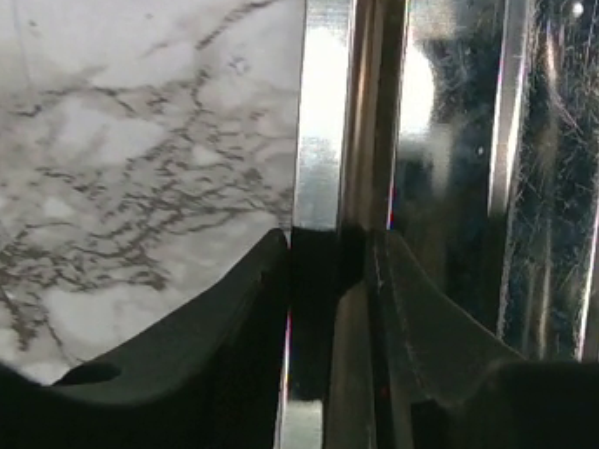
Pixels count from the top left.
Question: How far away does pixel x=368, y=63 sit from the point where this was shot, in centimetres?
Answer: 14.4

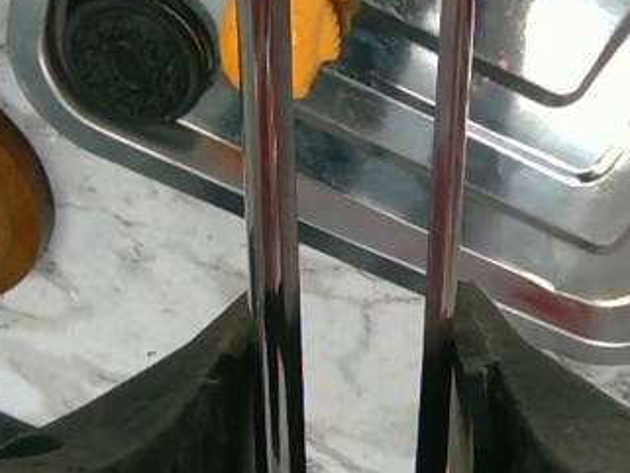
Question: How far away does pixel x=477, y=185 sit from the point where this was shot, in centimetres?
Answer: 26.4

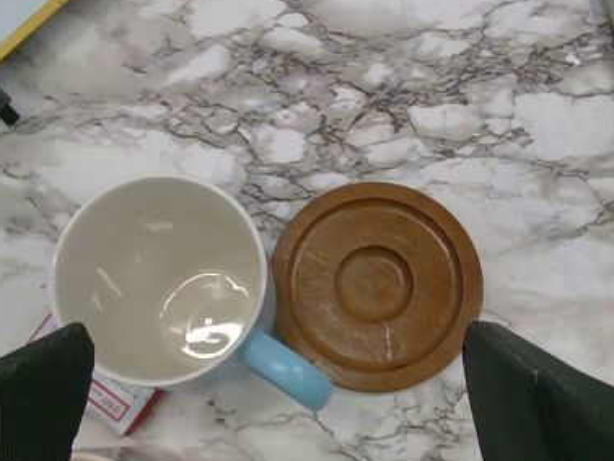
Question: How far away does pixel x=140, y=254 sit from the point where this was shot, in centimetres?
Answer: 28.9

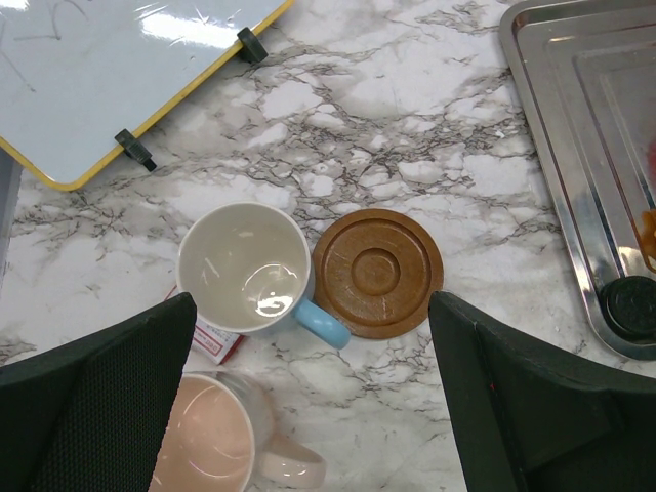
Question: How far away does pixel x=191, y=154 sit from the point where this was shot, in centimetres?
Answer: 38.1

